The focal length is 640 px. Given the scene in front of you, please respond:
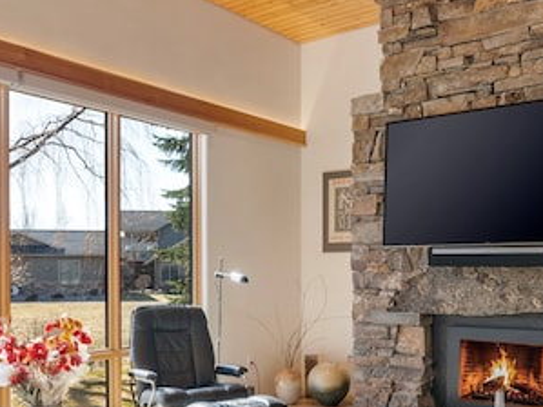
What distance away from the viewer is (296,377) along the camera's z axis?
225 inches

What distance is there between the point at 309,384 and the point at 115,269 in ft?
6.59

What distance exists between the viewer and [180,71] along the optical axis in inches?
208

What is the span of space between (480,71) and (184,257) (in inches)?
108

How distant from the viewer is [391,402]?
4674 millimetres

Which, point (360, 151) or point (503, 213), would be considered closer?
point (503, 213)

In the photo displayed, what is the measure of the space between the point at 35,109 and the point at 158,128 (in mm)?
1044

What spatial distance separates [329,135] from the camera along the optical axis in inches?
247

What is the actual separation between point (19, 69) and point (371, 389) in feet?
10.9

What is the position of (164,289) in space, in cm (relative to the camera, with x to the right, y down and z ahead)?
(-87, 72, 524)

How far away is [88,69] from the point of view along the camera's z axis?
180 inches

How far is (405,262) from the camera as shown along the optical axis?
4.78 metres

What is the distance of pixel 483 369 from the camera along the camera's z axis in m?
4.55

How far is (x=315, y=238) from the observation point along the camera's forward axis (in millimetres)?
6234

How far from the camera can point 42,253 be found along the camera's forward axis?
14.8 ft

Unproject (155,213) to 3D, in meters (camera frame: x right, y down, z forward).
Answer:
(-0.94, 0.09, 5.26)

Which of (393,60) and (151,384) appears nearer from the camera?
(151,384)

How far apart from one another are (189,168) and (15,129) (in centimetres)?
150

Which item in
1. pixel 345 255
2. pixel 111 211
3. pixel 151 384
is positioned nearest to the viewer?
pixel 151 384

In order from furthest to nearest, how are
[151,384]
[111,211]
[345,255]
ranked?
[345,255]
[111,211]
[151,384]

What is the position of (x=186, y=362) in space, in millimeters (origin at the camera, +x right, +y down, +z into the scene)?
(-598, 1120, 4428)

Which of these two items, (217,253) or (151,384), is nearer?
(151,384)

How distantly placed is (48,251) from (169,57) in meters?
1.81
